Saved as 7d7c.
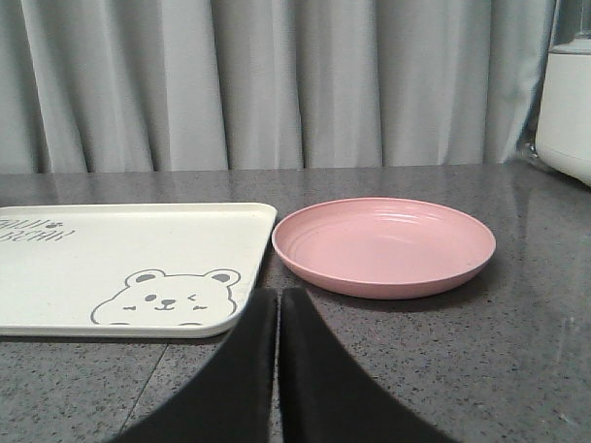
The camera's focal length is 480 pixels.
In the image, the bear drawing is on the left.
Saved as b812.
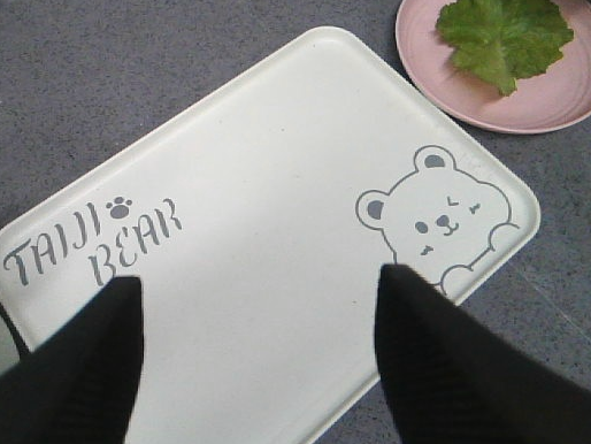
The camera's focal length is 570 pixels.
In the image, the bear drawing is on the right.
